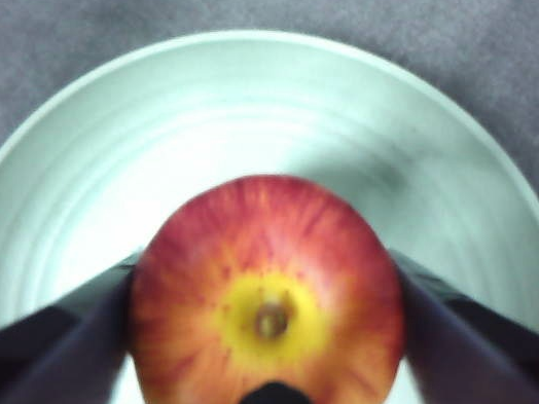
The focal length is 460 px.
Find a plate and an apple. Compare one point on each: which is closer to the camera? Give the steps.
Plate: pixel (187, 114), depth ≈ 16.2 cm
Apple: pixel (264, 283), depth ≈ 9.7 cm
Comparison: 9.7 < 16.2
Closer to the camera: apple
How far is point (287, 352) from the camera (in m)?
0.095
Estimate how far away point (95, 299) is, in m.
0.099
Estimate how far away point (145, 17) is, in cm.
17.5
